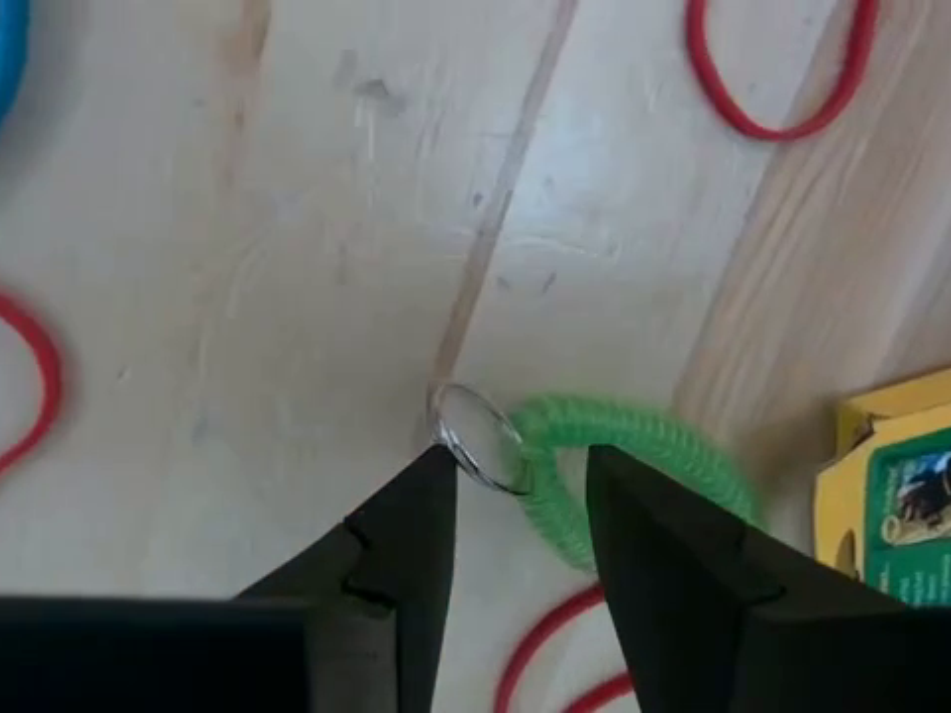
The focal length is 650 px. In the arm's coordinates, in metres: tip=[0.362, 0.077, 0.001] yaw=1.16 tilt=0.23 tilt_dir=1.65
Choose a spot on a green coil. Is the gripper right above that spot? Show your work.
Green coil: pixel (561, 422)
Spot straight below the gripper: (506, 442)
Gap right in the image ≈ 0.010 m
Gap up in the image ≈ 0.003 m
Image right, in the arm's axes = (cos(yaw), sin(yaw)) = (cos(1.16), sin(1.16)) = (0.399, 0.917)
Image up, in the arm's axes = (-sin(yaw), cos(yaw)) = (-0.917, 0.399)
Move = gap right × image right + gap up × image up = 0.010 × (0.399, 0.917) + 0.003 × (-0.917, 0.399) = (0.001, 0.010) m
Goal = tip + move = (0.362, 0.077) + (0.001, 0.010) = (0.363, 0.087) m
Distance to move = √(0.001² + 0.010²) = 0.010 m
Lined up (within 0.02 m)? 0.010 < 0.02, so yes
